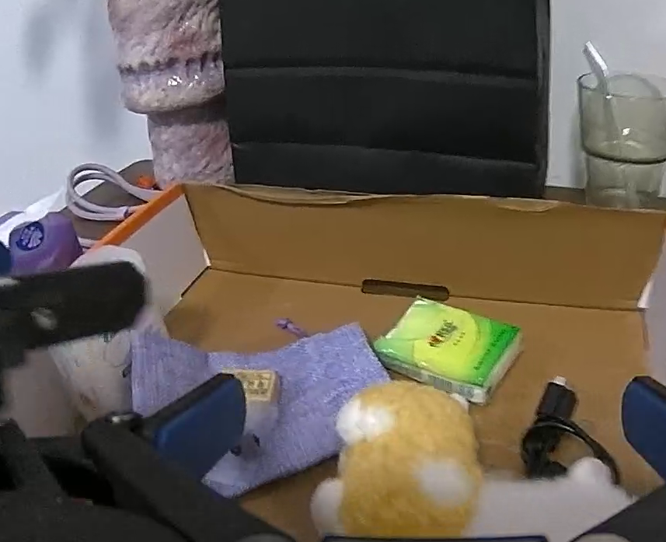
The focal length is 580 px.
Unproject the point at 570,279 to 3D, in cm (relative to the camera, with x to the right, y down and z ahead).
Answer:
(14.0, 0.6, 32.2)

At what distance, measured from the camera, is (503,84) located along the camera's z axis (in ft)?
1.165

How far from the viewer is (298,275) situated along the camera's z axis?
1.316 ft

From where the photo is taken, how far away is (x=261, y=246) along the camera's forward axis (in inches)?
15.68

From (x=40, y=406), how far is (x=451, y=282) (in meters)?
0.252

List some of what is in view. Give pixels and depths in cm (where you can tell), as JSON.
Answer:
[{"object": "matte black paper bag", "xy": [384, 10], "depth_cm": 37.2}, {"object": "glossy green tissue packet", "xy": [450, 348], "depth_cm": 29.0}, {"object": "smoky glass cup", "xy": [629, 134]}, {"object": "open box", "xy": [434, 239], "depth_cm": 34.4}, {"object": "coiled black cable", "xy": [555, 430]}, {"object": "fuzzy yellow plush toy", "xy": [407, 461], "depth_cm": 19.2}]

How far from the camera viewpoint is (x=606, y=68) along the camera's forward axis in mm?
419

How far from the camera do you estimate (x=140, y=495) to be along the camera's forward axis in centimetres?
7.2

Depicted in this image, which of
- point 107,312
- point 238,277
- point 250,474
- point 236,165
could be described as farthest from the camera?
point 236,165

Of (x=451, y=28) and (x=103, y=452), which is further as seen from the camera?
(x=451, y=28)

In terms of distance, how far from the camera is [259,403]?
0.285 meters

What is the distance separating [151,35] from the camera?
0.455 metres

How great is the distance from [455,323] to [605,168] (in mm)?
200

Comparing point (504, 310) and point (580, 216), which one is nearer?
point (580, 216)

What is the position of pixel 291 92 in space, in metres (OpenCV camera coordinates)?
(-0.035, -0.136, 0.433)

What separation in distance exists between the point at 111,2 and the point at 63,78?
1.036 feet

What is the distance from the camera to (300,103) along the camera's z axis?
17.12 inches

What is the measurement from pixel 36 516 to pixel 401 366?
24.6 centimetres
